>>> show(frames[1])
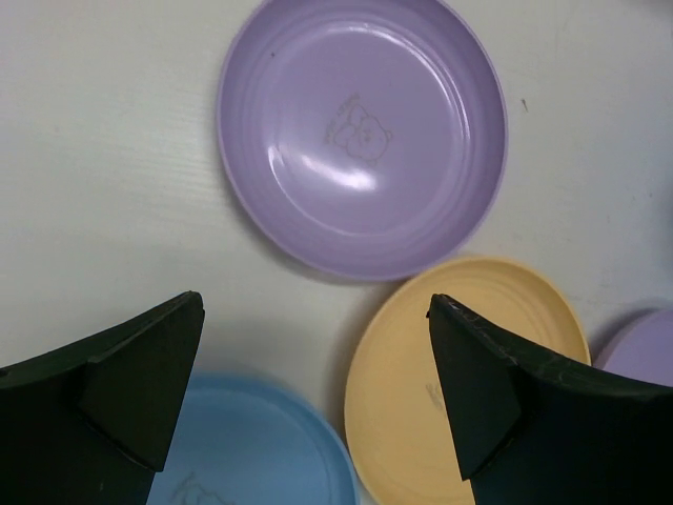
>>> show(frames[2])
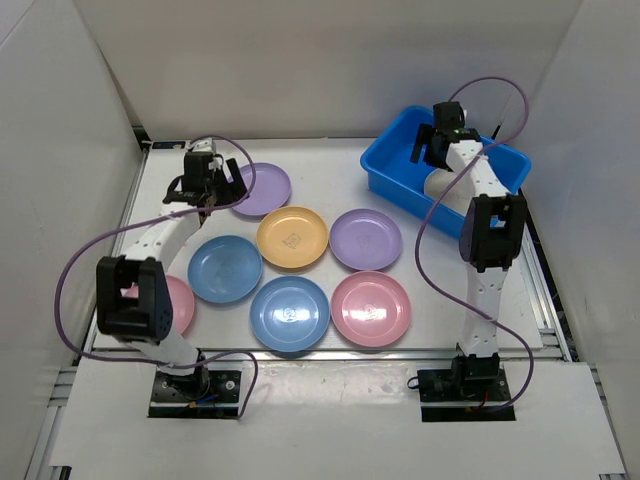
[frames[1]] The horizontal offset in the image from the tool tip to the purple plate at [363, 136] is 2.8 centimeters right.
